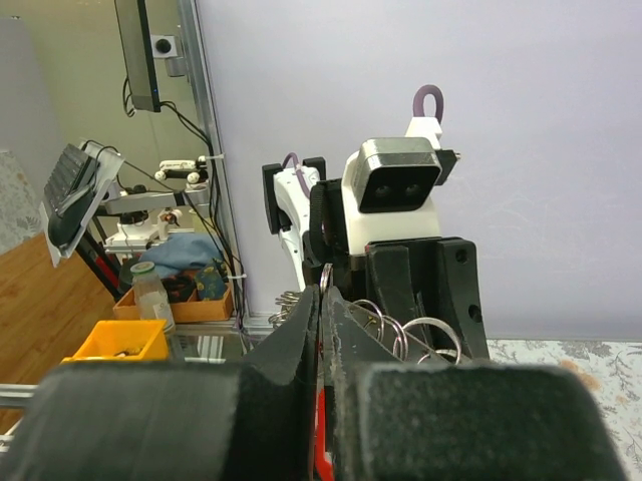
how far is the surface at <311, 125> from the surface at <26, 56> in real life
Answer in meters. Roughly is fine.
Straight line: 2.37m.
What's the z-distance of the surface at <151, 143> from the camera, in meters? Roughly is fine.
The camera is 2.38m from the surface at <151, 143>.
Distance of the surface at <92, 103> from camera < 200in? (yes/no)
yes
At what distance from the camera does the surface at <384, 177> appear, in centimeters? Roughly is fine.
Looks like 21cm.
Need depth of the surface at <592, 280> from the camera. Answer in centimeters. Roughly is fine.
Depth: 77cm.
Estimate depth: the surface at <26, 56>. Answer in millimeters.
It's 2200mm away.
